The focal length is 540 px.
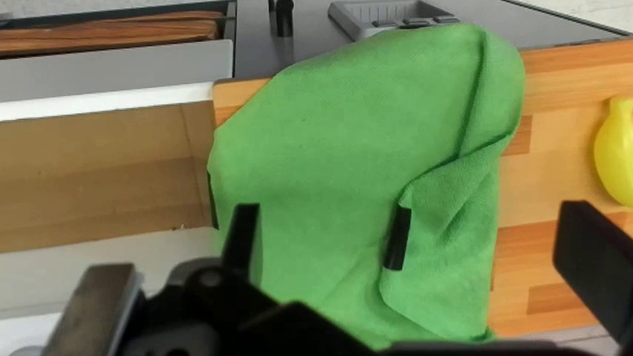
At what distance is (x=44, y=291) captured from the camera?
1.508 feet

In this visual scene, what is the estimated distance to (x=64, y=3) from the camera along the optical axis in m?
0.844

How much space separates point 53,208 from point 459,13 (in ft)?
1.426

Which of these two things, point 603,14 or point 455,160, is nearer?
point 455,160

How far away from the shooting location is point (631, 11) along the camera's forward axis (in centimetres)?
92.3

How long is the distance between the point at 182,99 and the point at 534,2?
2.388 ft

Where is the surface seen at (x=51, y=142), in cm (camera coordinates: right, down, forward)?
(-22.0, -3.0, 45.4)

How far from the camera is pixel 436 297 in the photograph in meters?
0.418

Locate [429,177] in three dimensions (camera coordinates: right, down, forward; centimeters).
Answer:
(8.0, -0.1, 38.6)

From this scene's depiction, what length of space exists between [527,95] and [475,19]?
0.480 ft

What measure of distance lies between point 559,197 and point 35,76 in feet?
1.420

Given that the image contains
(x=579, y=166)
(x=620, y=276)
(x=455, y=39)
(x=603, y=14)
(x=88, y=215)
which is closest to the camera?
(x=620, y=276)

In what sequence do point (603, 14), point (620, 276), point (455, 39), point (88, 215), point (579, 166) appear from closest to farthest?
point (620, 276)
point (455, 39)
point (579, 166)
point (88, 215)
point (603, 14)

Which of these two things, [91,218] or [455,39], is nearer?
[455,39]

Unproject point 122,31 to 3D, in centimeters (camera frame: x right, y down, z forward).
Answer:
(-22.1, -16.7, 61.9)

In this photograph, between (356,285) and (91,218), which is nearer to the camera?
(356,285)

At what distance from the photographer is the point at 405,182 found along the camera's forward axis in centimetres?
39.3

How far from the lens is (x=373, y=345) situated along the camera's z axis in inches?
17.57

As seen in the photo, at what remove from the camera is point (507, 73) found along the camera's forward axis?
352mm

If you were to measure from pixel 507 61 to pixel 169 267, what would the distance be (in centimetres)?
32.4

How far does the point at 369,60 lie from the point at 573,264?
232 millimetres

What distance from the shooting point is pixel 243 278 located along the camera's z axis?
0.120 meters

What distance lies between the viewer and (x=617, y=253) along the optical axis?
0.428 ft
